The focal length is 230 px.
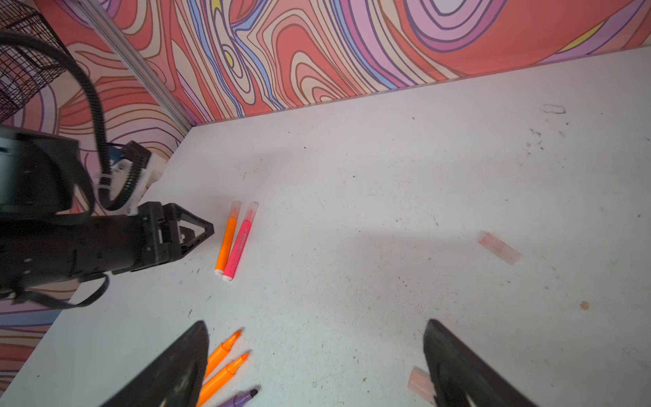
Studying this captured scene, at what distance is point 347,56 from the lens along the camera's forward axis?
0.500m

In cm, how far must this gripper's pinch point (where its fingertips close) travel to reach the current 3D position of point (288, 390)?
22.0

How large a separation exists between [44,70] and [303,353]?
25.90 inches

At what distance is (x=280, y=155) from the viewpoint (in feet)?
1.649

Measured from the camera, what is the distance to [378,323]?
0.266 meters

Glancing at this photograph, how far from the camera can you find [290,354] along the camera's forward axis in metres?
0.277

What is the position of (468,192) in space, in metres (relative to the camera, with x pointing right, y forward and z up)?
(0.216, 0.318, 0.014)

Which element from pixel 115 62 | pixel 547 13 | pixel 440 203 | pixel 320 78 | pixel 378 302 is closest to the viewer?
pixel 378 302

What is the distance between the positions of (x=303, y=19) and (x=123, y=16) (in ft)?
1.489

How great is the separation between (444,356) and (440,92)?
19.45 inches

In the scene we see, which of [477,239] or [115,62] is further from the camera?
[115,62]

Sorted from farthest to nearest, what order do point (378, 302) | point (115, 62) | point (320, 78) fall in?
1. point (115, 62)
2. point (320, 78)
3. point (378, 302)

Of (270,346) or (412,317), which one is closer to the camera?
(412,317)

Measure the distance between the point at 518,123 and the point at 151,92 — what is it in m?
0.871

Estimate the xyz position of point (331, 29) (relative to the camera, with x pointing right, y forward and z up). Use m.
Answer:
(0.036, 0.469, 0.334)

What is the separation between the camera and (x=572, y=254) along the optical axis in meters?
0.242

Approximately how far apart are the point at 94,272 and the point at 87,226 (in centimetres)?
4.4

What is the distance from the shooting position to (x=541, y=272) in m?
0.242

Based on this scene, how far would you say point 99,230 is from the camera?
0.230m

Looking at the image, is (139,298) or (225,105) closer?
(139,298)

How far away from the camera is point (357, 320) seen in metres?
0.274

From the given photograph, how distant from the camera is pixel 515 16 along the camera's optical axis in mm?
385

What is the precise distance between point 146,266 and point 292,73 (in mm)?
491

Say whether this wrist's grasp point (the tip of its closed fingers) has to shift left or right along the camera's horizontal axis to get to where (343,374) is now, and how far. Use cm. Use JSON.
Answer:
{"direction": "right", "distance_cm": 3.1}

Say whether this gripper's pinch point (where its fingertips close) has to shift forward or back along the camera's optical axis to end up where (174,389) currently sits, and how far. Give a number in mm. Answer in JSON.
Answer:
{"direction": "back", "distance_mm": 22}

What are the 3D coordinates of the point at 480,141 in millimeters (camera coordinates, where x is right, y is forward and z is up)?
(262, 359, 91)

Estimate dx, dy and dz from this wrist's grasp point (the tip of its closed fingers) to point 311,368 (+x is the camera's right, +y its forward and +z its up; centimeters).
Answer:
(-0.4, 16.6, -12.6)
